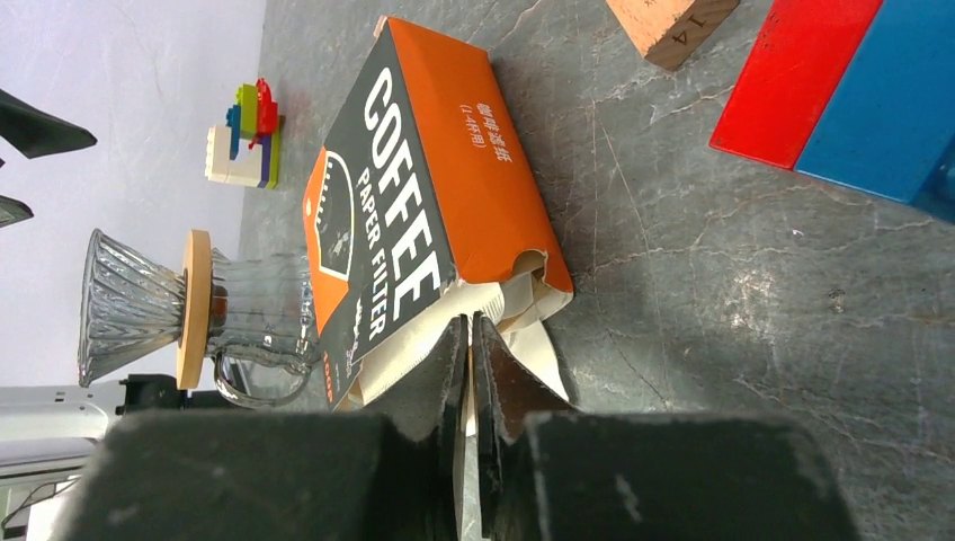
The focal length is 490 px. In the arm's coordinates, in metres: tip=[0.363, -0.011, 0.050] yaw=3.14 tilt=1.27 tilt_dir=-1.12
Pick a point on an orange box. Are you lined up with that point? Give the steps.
Orange box: at (433, 241)
Where the gripper would land if lowered straight down: (575, 328)
Offset right in the image ≈ -0.013 m
Offset up in the image ≈ 0.028 m
Image right, in the arm's axes = (cos(yaw), sin(yaw)) = (cos(3.14), sin(3.14)) = (-1.000, 0.002)
Image up, in the arm's axes = (-sin(yaw), cos(yaw)) = (-0.002, -1.000)
Move = offset right × image right + offset up × image up = -0.013 × (-1.000, 0.002) + 0.028 × (-0.002, -1.000) = (0.013, -0.028) m
Target = tip + move = (0.363, -0.011) + (0.013, -0.028) = (0.376, -0.039) m
Length of the move = √(0.013² + (-0.028)²) = 0.031 m
Lined up (within 0.02 m)? 0.031 ≥ 0.02, so no
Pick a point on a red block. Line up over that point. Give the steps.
Red block: at (813, 28)
Where the gripper would land if lowered straight down: (575, 328)
Offset right in the image ≈ 0.093 m
Offset up in the image ≈ 0.052 m
Image right, in the arm's axes = (cos(yaw), sin(yaw)) = (cos(3.14), sin(3.14)) = (-1.000, 0.002)
Image up, in the arm's axes = (-sin(yaw), cos(yaw)) = (-0.002, -1.000)
Move = offset right × image right + offset up × image up = 0.093 × (-1.000, 0.002) + 0.052 × (-0.002, -1.000) = (-0.093, -0.052) m
Target = tip + move = (0.363, -0.011) + (-0.093, -0.052) = (0.270, -0.063) m
Length of the move = √((-0.093)² + (-0.052)²) = 0.107 m
Lined up before the move (within 0.02 m)? 0.107 ≥ 0.02, so no
